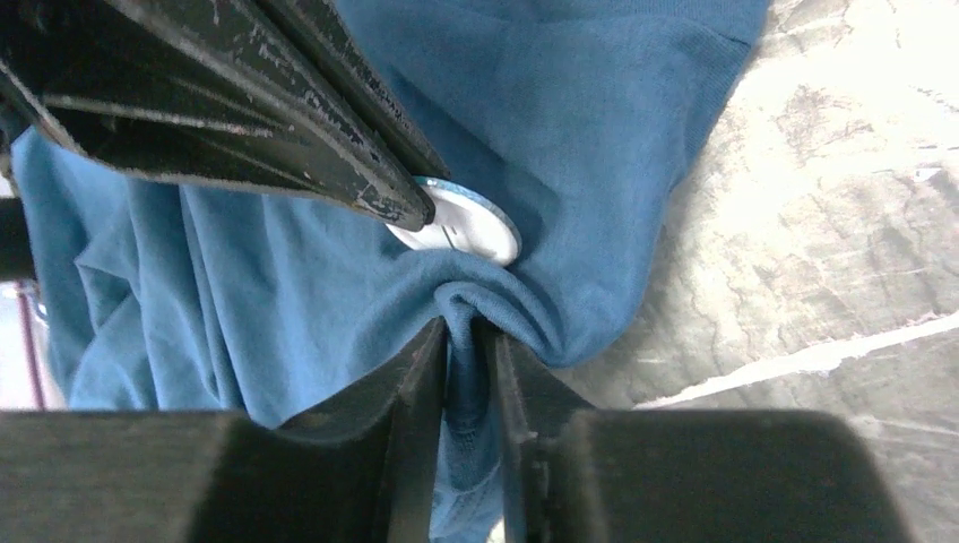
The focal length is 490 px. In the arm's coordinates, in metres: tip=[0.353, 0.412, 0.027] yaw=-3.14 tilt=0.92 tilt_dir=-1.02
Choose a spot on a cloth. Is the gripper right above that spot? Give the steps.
Cloth: at (234, 299)
Spot straight below the gripper: (486, 325)
Error right in the image ≈ -0.123 m
Error up in the image ≈ -0.003 m
Image right, in the arm's axes = (cos(yaw), sin(yaw)) = (cos(-3.14), sin(-3.14)) = (-1.000, -0.002)
Image up, in the arm's axes = (-sin(yaw), cos(yaw)) = (0.002, -1.000)
Move = error right · image right + error up · image up = -0.123 · (-1.000, -0.002) + (-0.003) · (0.002, -1.000) = (0.123, 0.003) m
Goal = tip + move = (0.353, 0.412) + (0.123, 0.003) = (0.476, 0.415) m
Distance to move = √(0.123² + 0.003²) = 0.123 m
Lined up (within 0.02 m)? 0.123 ≥ 0.02, so no
